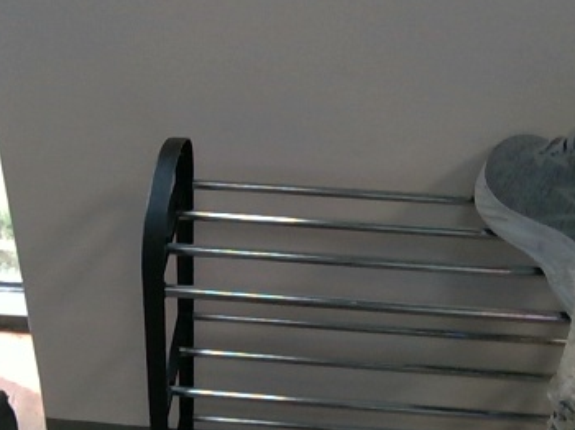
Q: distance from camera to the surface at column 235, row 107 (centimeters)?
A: 56.7 cm
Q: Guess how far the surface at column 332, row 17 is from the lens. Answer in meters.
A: 0.535 m
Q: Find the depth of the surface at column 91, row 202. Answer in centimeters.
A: 62.5 cm
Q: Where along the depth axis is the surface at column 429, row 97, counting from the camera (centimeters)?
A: 56.3 cm
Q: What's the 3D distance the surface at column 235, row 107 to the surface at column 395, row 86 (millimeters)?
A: 132 mm
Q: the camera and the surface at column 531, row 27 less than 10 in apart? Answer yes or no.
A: no
